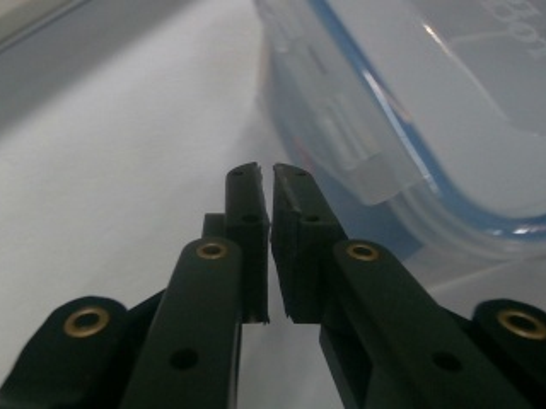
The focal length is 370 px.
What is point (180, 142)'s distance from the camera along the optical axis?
0.508 ft

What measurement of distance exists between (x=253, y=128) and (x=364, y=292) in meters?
0.11

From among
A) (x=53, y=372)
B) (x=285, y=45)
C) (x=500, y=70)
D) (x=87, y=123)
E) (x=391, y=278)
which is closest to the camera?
(x=53, y=372)

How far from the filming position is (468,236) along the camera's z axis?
75 mm

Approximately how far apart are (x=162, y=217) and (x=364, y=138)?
83mm

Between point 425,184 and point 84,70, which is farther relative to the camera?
point 84,70

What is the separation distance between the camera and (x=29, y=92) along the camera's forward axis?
6.11 inches

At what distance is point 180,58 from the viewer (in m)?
0.18

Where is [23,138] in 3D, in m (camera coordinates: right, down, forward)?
(-0.103, -0.027, 0.143)

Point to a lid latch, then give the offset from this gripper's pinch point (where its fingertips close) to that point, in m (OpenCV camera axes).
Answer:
(357, 145), offset (0.019, -0.016, -0.025)

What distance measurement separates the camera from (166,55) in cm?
17.8

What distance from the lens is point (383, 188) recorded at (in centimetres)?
8.4

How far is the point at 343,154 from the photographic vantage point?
0.08 m

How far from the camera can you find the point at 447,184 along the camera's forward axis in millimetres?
77

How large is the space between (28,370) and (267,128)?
13.3 cm

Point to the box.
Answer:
(459, 109)

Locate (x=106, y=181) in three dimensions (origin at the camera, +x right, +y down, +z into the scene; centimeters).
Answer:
(-6.6, -0.9, 14.0)

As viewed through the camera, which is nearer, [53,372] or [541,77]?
[53,372]

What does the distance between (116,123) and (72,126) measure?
0.02m
